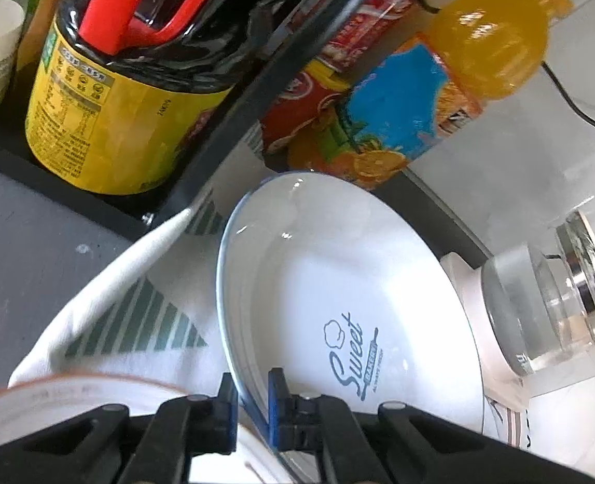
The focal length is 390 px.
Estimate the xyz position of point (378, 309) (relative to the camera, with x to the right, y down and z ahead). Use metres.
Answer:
(0.052, 0.042, 0.242)

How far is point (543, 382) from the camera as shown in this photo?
834 millimetres

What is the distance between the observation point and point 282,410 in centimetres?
10.2

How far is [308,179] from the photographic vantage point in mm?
219

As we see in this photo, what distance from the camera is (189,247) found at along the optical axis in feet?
0.74

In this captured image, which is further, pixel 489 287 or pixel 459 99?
pixel 489 287

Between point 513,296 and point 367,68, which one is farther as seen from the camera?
point 513,296

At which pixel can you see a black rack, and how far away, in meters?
[208,148], 0.153 meters

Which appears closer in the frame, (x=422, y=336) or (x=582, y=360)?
(x=422, y=336)

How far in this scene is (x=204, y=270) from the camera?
0.744 feet

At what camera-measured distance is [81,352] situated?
0.15 m

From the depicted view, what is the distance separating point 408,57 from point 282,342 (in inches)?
8.35

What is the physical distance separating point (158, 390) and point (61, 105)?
5.19 inches

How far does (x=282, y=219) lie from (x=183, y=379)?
0.10 meters

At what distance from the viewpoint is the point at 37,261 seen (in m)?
0.17

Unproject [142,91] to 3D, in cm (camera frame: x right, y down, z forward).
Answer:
(-5.9, -6.2, 13.7)

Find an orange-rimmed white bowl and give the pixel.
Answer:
(51, 408)

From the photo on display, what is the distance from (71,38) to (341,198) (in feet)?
0.56

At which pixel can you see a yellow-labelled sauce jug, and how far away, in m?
[125,107], 0.140 m

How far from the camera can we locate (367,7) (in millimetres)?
227
